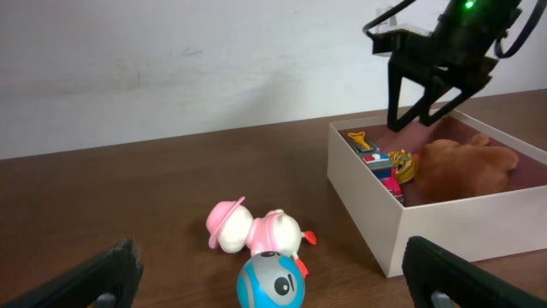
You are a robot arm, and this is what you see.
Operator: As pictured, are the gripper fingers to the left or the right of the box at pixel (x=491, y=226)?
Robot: left
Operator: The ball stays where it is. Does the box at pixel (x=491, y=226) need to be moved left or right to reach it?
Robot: left
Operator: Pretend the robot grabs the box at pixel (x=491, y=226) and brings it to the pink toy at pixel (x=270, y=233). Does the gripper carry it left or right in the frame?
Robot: left
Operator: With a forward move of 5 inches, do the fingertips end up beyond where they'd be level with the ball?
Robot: Yes
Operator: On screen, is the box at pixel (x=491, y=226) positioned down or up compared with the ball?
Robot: up
